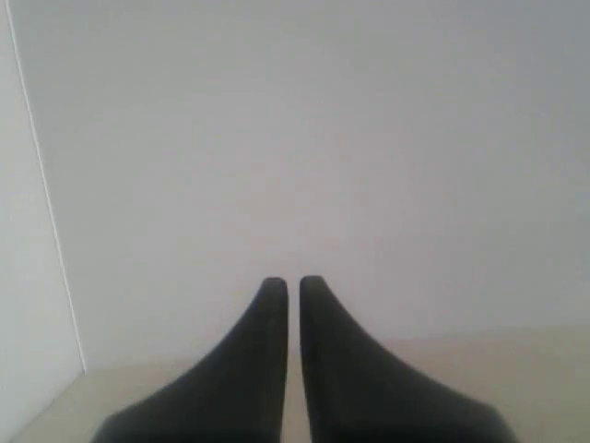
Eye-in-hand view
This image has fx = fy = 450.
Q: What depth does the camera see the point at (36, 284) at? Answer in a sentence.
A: The depth of the point at (36, 284) is 66.5 cm.
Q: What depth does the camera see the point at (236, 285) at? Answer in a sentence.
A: The depth of the point at (236, 285) is 69.7 cm.
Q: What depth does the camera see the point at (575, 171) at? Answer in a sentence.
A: The depth of the point at (575, 171) is 61.6 cm.
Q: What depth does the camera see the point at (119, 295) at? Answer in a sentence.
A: The depth of the point at (119, 295) is 72.2 cm.
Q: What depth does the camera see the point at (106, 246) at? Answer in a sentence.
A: The depth of the point at (106, 246) is 70.5 cm.
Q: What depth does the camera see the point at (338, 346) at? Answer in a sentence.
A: The depth of the point at (338, 346) is 7.9 cm.
